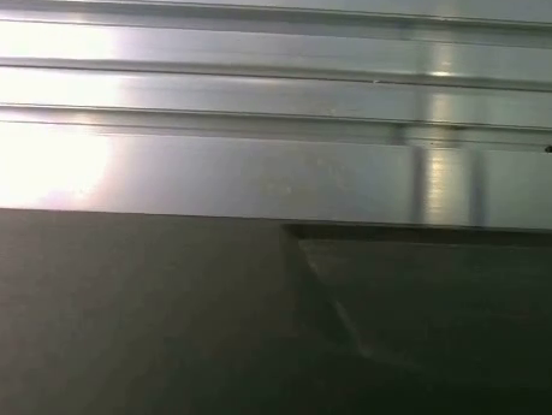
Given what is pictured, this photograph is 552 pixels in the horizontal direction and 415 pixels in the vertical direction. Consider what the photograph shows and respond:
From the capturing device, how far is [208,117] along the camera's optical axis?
20.2 centimetres

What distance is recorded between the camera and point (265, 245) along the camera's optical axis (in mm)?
180

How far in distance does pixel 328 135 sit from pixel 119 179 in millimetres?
91

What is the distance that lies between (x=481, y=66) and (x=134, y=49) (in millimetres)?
141

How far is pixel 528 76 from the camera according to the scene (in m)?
0.197

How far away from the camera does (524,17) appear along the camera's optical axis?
0.626 ft

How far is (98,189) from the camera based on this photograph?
0.202 m

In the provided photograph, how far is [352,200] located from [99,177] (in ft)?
0.355

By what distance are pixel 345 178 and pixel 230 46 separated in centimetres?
7.2

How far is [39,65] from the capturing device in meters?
0.191

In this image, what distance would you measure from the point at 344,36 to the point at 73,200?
0.428ft

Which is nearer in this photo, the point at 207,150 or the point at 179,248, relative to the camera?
the point at 179,248

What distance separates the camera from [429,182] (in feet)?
0.676

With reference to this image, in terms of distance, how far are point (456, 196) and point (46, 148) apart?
0.577ft

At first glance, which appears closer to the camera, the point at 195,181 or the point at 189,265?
the point at 189,265

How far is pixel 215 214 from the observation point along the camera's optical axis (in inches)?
8.06

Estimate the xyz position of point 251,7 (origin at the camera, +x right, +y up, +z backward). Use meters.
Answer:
(-0.009, 0.078, -0.187)

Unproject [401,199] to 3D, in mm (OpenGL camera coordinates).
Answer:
(54, 4, -206)

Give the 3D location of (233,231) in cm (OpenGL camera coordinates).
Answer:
(-1.7, -1.0, -19.3)

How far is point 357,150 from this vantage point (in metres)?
0.205

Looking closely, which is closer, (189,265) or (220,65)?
(189,265)
